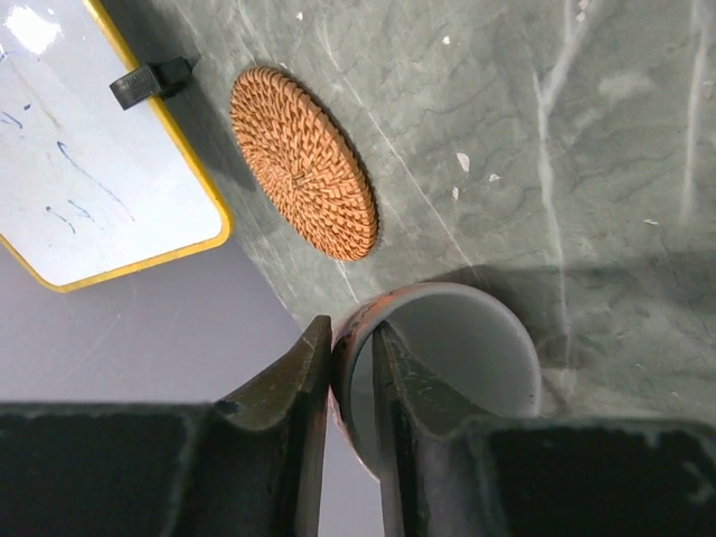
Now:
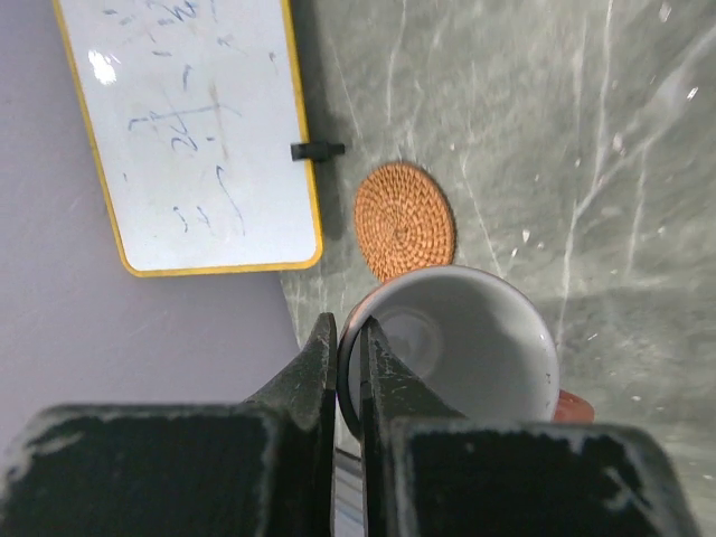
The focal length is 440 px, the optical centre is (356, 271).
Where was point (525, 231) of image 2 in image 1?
[460, 152]
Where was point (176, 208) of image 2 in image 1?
[49, 208]
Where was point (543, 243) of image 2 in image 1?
[496, 173]
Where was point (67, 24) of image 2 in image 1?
out of view
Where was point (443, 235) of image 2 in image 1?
[346, 177]
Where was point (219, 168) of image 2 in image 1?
[61, 144]
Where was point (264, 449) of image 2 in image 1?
on the gripper
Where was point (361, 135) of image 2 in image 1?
[199, 33]
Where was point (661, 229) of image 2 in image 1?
out of view
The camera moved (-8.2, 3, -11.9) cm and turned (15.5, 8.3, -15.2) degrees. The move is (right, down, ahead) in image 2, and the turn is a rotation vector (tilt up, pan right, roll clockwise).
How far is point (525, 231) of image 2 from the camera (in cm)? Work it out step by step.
In image 1: (460, 152)
Lens distortion: small
With the camera's turn undone = (460, 152) rotated by (-15.5, -8.3, 15.2) degrees = (404, 295)
Disparity in x = 404 - 525 = -121 px
Pixels from centre = 404 - 356 = 48 px
Depth = (focal length × move right - pixels from centre × move ahead) / disparity = (440 × (-8.2) - 48 × (-11.9)) / (-121) = (-3608 - (-571.2)) / (-121) = -3036.8 / (-121) = 25.1 cm
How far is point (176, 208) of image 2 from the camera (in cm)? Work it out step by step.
In image 1: (49, 208)
Lens distortion: small
With the camera's turn undone = (49, 208) rotated by (-15.5, -8.3, 15.2) degrees = (-31, 232)
Disparity in x = -31 - 176 = -207 px
Pixels from centre = -31 - 356 = -387 px
Depth = (focal length × move right - pixels from centre × move ahead) / disparity = (440 × (-8.2) - (-387) × (-11.9)) / (-207) = (-3608 - 4605.3) / (-207) = -8213.3 / (-207) = 39.7 cm
